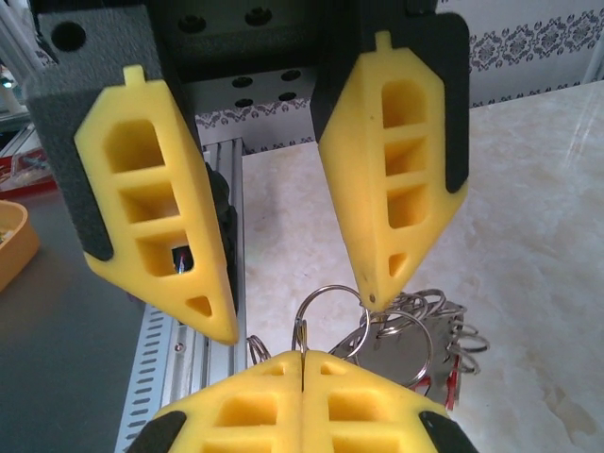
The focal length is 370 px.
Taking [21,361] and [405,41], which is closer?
[405,41]

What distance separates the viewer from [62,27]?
0.235 feet

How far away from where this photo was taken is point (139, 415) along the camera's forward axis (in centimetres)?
36.9

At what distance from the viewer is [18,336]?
46.4 centimetres

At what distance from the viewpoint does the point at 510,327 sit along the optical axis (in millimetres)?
373

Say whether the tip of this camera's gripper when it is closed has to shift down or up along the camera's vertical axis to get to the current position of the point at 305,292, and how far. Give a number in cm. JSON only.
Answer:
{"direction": "down", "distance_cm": 3.8}

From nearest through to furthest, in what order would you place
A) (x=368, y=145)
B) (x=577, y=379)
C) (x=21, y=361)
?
(x=368, y=145) → (x=577, y=379) → (x=21, y=361)

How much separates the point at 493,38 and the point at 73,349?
826 mm

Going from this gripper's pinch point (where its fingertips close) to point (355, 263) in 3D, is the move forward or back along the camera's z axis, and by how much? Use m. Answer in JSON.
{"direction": "forward", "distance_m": 0.018}

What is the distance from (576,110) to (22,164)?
1066 mm

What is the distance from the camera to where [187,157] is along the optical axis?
0.264 ft

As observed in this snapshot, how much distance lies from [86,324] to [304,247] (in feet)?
0.960

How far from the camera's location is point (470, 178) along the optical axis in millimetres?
543

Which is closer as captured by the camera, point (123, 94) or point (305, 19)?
point (123, 94)

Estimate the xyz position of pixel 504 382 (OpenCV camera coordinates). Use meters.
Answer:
(0.185, 0.139, 0.337)

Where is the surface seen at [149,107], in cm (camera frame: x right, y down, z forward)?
(-3.1, -2.5, 7.5)

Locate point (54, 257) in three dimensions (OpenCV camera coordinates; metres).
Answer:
(-0.381, 0.041, 0.565)

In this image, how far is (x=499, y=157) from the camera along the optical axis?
567 mm

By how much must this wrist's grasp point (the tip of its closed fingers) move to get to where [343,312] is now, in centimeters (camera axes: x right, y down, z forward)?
(4.6, 5.7, 32.3)

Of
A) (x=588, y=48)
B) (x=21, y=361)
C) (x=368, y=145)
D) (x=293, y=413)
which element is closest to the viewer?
(x=293, y=413)

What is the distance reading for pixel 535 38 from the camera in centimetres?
68.0

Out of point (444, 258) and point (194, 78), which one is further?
point (444, 258)

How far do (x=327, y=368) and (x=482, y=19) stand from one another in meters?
0.759

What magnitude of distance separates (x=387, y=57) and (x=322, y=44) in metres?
0.034

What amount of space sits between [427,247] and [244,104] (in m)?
0.081

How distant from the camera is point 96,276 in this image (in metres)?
0.521

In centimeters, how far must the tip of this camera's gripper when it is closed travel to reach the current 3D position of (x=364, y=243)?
3.6
